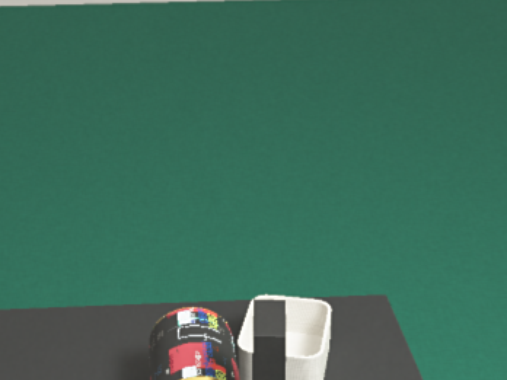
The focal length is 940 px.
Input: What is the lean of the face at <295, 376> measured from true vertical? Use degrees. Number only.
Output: 0
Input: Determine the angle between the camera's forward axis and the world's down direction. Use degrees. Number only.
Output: 65
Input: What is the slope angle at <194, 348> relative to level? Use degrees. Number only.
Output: 0
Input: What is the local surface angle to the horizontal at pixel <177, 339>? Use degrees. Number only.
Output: 22
